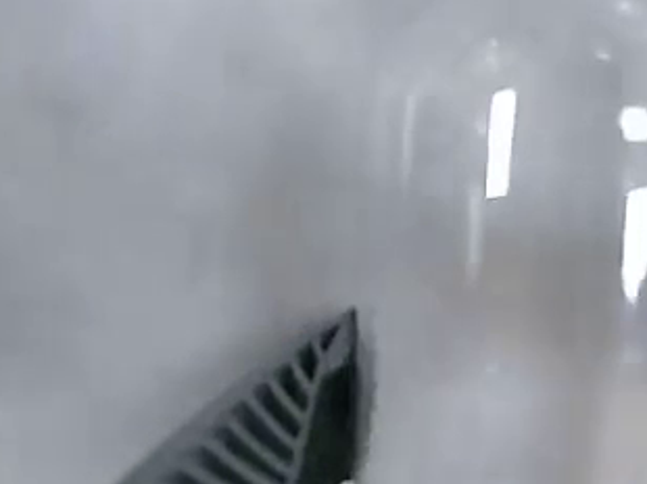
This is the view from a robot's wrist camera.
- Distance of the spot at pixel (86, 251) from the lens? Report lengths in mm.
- 135 mm
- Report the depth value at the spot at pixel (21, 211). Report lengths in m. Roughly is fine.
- 0.13 m
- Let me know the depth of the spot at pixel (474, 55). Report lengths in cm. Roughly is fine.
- 12 cm
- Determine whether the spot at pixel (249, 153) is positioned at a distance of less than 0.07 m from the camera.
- Nope
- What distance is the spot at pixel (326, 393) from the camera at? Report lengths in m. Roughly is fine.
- 0.13 m
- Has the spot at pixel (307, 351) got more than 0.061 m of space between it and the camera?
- Yep
